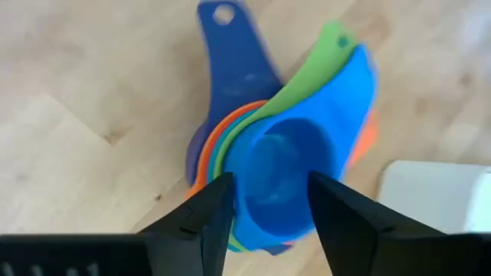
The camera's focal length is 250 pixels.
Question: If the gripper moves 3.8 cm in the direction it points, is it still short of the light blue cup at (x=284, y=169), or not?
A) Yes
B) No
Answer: B

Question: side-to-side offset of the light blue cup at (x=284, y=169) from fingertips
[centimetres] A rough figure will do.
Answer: 1 cm to the right

